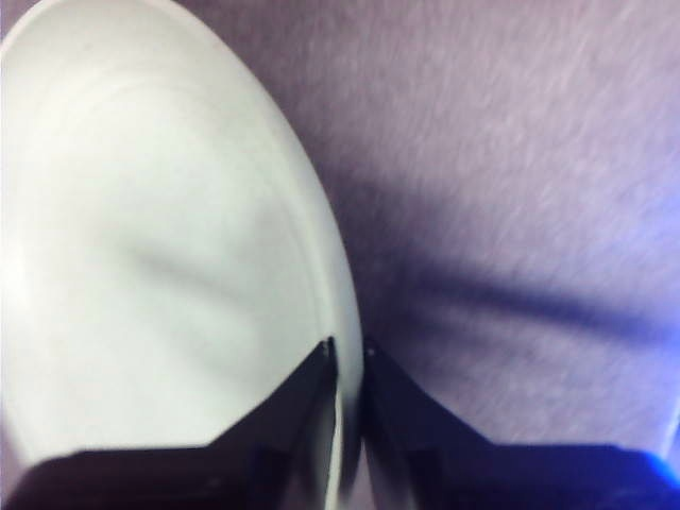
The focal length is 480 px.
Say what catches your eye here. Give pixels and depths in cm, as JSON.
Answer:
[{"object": "plate", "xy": [160, 244], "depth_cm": 17.8}]

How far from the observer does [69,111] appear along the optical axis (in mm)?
177

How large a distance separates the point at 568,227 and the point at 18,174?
203 millimetres

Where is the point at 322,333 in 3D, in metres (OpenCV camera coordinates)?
(-0.008, 0.024, 0.152)

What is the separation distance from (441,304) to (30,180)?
0.550 ft

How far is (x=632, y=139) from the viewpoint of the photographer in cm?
12.7

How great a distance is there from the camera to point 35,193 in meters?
0.195

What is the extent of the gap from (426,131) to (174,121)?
84 mm

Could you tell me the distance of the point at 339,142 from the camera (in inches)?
5.91

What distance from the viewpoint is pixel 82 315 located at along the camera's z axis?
0.658ft

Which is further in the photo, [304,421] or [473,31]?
[473,31]

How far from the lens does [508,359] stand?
147mm

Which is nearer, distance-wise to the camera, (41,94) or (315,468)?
(315,468)

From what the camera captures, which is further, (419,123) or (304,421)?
(419,123)

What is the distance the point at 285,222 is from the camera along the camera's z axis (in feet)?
0.494

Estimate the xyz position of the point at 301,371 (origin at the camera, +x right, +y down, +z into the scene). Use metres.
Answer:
(-0.010, 0.026, 0.108)

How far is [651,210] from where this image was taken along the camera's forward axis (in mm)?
126

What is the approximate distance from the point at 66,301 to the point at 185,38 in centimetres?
12.1
